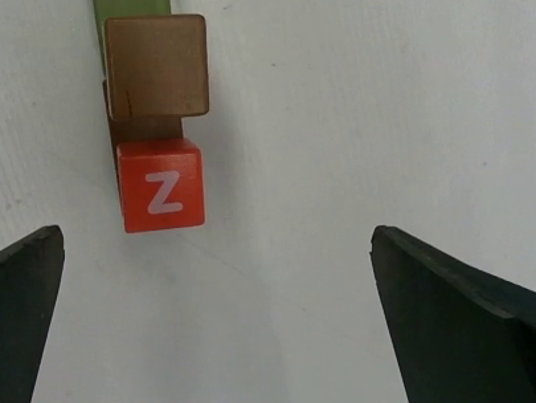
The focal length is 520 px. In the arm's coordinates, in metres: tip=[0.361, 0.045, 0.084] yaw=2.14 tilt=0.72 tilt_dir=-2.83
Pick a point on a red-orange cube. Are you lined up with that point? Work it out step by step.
Red-orange cube: at (162, 196)
Where the gripper would land if it went straight down: (198, 190)
Gap right in the image ~ -0.013 m
Gap up in the image ~ -0.001 m
Image right, in the arm's axes = (cos(yaw), sin(yaw)) = (cos(2.14), sin(2.14)) = (-0.539, 0.842)
Image up, in the arm's axes = (-sin(yaw), cos(yaw)) = (-0.842, -0.539)
Move = gap right * image right + gap up * image up = -0.013 * (-0.539, 0.842) + (-0.001) * (-0.842, -0.539) = (0.008, -0.010) m
New position = tip + move = (0.361, 0.045) + (0.008, -0.010) = (0.369, 0.035) m
Distance to move = sqrt(0.008**2 + (-0.010)**2) = 0.013 m
Lined up (within 0.02 m)? 0.013 < 0.02, so yes
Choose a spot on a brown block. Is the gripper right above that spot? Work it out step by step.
Brown block: at (156, 61)
Where the gripper would land if it went straight down: (198, 190)
Gap right in the image ~ -0.016 m
Gap up in the image ~ 0.045 m
Image right, in the arm's axes = (cos(yaw), sin(yaw)) = (cos(2.14), sin(2.14)) = (-0.539, 0.842)
Image up, in the arm's axes = (-sin(yaw), cos(yaw)) = (-0.842, -0.539)
Move = gap right * image right + gap up * image up = -0.016 * (-0.539, 0.842) + 0.045 * (-0.842, -0.539) = (-0.029, -0.038) m
New position = tip + move = (0.361, 0.045) + (-0.029, -0.038) = (0.332, 0.007) m
Distance to move = sqrt((-0.029)**2 + (-0.038)**2) = 0.048 m
Lined up (within 0.02 m)? 0.048 >= 0.02, so no
